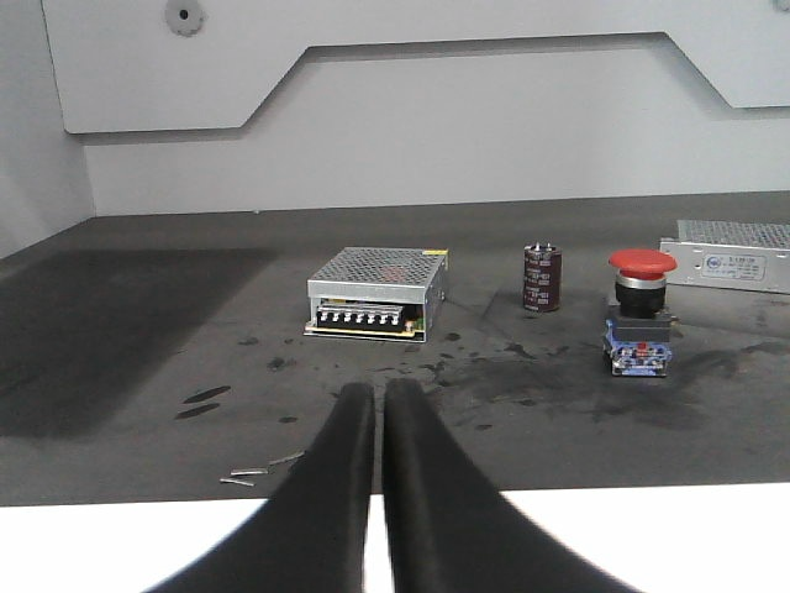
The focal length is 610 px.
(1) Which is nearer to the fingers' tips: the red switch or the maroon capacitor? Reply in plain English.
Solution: Should be the red switch.
